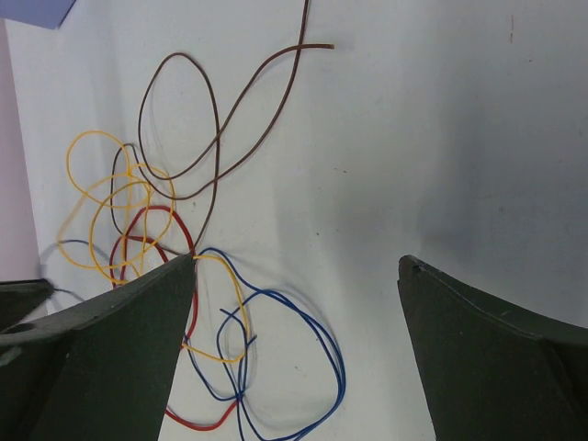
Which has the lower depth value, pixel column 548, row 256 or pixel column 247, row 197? pixel column 548, row 256
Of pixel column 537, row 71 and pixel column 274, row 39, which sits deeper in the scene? pixel column 274, row 39
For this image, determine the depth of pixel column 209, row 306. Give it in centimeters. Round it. 28 cm
